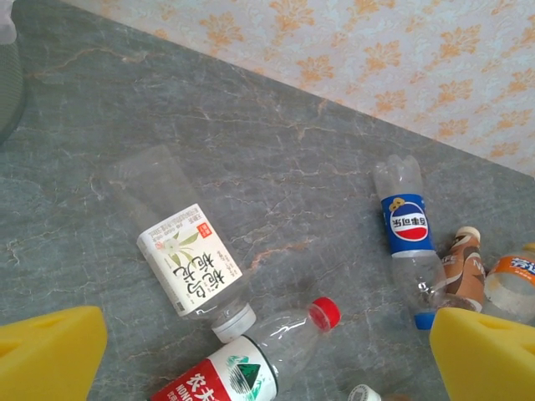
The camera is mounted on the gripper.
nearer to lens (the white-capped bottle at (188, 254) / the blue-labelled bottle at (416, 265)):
The white-capped bottle
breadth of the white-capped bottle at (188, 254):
2.7 in
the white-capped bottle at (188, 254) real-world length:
8.3 in
